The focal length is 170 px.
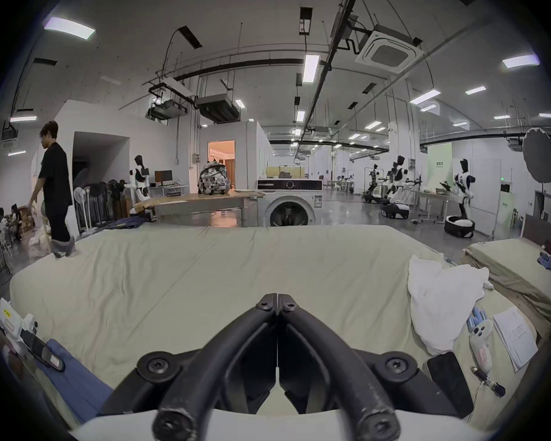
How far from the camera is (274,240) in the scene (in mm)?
791

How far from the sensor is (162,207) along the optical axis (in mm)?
1048

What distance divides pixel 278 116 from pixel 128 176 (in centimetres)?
668.0

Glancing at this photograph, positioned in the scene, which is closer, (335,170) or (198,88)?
(198,88)

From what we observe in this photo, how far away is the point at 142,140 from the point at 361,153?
8.428 m

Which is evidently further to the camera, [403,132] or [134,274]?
[403,132]

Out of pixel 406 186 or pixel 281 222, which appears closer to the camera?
pixel 281 222

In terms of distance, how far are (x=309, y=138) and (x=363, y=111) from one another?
302.7 centimetres

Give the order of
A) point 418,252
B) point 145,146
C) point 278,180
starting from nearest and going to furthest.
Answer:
point 418,252 < point 278,180 < point 145,146

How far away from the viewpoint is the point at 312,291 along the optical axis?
16.69 inches

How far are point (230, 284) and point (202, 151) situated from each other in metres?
6.978

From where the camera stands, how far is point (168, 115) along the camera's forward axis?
15.267 feet

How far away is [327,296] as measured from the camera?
0.399 m

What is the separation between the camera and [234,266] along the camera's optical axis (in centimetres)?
55.8

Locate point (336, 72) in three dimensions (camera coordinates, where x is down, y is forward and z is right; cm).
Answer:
(-551.9, 462.0, 227.7)

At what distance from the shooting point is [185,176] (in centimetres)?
565.4

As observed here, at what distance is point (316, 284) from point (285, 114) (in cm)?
843.6

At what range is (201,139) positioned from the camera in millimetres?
6030

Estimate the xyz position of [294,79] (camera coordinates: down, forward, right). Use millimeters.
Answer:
(-5571, 5316, 740)

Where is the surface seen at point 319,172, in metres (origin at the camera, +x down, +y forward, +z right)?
(-2.069, 7.138, 1.897)

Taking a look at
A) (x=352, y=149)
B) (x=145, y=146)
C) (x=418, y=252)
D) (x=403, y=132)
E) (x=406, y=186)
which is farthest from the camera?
(x=352, y=149)

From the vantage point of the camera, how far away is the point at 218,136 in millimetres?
6003

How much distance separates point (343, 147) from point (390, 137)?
7.049 ft
